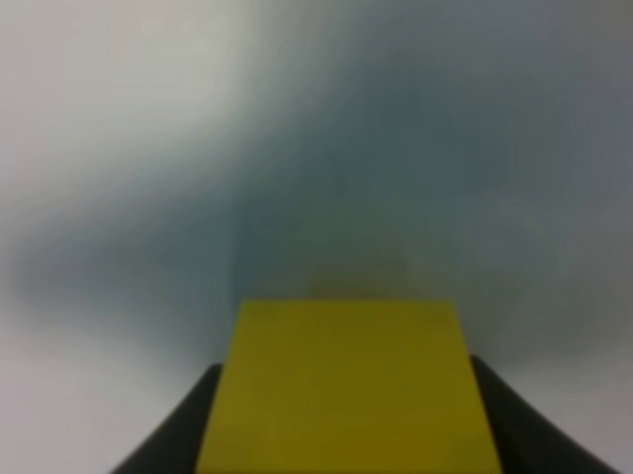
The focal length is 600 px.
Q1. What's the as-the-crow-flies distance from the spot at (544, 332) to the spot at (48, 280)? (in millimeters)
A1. Approximately 106 millimeters.

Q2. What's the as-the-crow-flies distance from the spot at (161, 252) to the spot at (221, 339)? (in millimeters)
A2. Approximately 24 millimeters.

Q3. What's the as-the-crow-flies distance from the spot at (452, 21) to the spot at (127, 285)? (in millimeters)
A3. Approximately 82 millimeters.

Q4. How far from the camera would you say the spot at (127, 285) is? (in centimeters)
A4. Somewhere near 12.7 centimeters.

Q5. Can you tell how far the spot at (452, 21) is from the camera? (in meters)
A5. Its depth is about 0.106 meters.

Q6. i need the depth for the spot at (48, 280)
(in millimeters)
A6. Close to 126 millimeters.

